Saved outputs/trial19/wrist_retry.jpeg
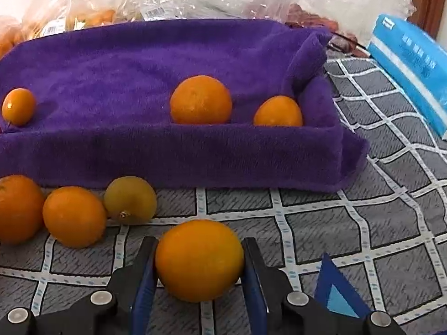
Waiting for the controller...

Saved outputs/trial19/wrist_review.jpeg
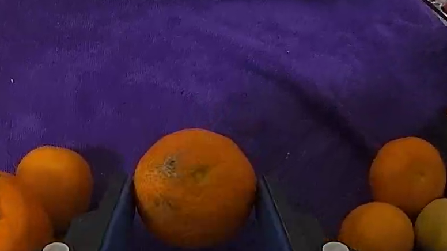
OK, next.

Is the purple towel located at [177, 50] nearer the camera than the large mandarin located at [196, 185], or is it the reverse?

The large mandarin.

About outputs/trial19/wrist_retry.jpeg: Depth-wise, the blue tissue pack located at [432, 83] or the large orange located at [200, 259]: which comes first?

The large orange.

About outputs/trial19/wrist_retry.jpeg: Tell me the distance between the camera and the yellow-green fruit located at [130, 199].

13.8 centimetres.

